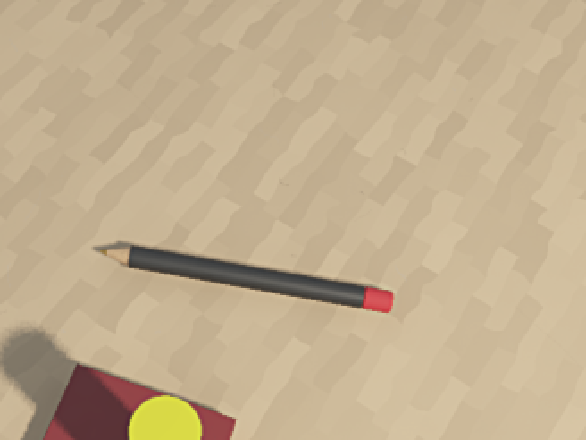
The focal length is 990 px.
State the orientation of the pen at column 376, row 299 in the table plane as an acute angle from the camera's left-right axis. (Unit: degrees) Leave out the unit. 7
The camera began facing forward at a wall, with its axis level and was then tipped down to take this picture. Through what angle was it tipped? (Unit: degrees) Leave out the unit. 58
